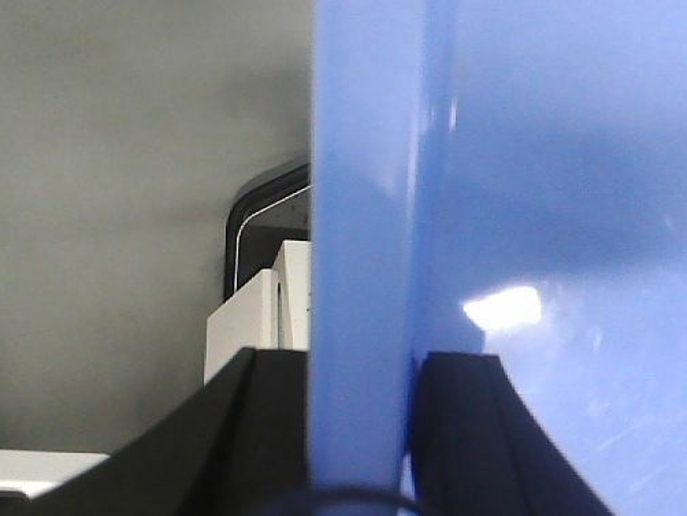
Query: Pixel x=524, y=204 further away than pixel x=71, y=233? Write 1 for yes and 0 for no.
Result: 0
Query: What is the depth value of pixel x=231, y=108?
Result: Roughly 98.0 cm from the viewpoint.
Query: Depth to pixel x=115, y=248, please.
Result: Approximately 102.1 cm.
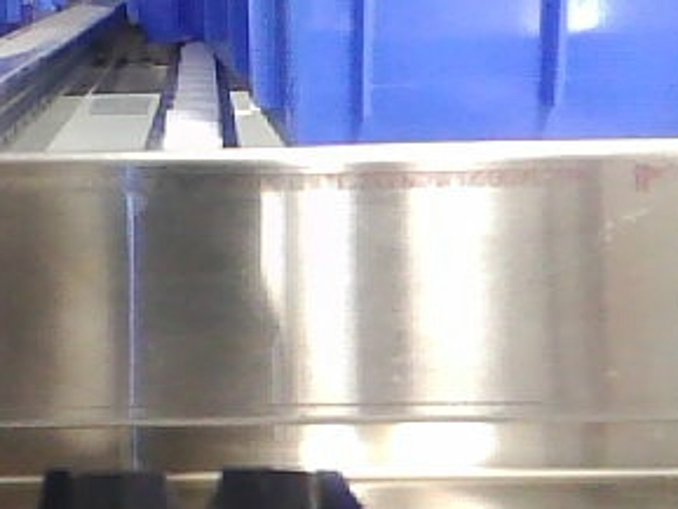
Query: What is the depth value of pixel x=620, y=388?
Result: Roughly 29.7 cm from the viewpoint.
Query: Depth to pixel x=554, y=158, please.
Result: Approximately 28.0 cm.
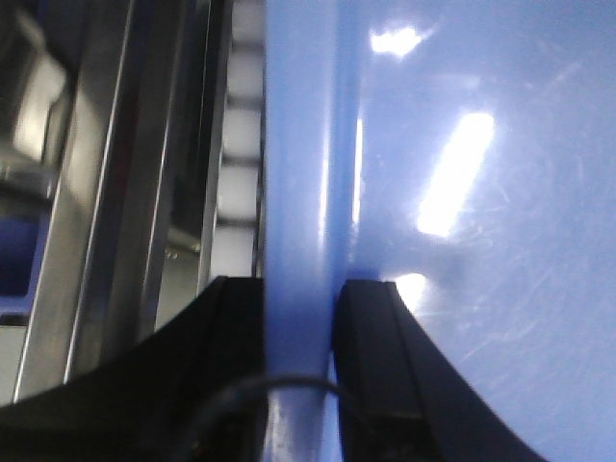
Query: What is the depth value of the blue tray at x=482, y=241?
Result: Roughly 14.1 cm from the viewpoint.
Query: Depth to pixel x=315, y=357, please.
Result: Approximately 9.8 cm.
